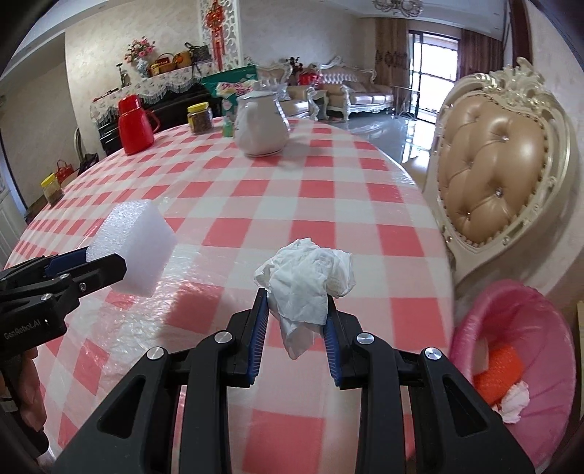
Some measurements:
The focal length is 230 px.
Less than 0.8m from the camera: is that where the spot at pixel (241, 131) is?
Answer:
yes
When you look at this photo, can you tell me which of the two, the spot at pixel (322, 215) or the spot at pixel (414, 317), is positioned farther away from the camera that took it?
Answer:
the spot at pixel (322, 215)
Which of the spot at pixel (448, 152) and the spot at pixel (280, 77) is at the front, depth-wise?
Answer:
the spot at pixel (448, 152)
